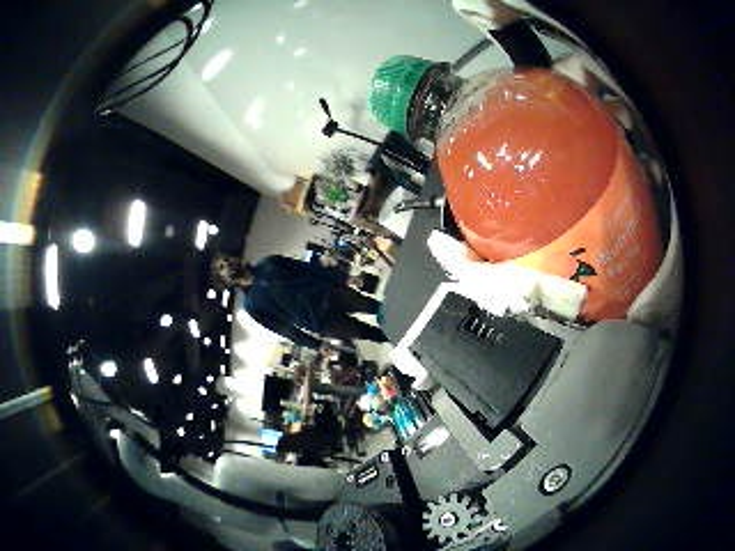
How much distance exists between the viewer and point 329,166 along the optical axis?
123.8 cm

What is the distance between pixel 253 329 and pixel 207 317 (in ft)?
5.444

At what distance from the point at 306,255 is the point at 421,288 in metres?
6.244

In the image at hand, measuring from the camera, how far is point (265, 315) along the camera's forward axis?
100.5cm

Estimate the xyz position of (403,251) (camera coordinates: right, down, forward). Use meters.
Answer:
(0.141, -0.080, 0.655)

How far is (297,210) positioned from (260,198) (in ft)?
15.441

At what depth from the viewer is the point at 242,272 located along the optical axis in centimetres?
97.1

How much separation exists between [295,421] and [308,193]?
279.1 cm

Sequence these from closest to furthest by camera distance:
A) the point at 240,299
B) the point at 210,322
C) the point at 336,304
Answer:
1. the point at 336,304
2. the point at 210,322
3. the point at 240,299

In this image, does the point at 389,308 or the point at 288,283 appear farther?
the point at 288,283

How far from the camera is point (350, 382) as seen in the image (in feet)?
8.945

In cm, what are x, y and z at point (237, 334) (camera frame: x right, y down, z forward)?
(-447.1, 215.3, 515.8)

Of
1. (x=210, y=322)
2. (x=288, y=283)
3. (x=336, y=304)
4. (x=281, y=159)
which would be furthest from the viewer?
(x=210, y=322)

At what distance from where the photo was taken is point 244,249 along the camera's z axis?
18.953 feet

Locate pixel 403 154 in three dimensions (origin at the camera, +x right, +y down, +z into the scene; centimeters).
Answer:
(22.9, -71.9, 94.5)

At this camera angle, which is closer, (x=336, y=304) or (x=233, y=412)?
(x=336, y=304)

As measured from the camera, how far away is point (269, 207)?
5686mm

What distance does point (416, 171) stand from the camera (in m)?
0.873

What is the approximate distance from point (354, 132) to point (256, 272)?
1126mm

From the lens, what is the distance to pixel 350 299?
1.291 metres

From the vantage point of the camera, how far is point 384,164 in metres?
1.210

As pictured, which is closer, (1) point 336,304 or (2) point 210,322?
(1) point 336,304

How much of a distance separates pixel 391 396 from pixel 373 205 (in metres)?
1.527
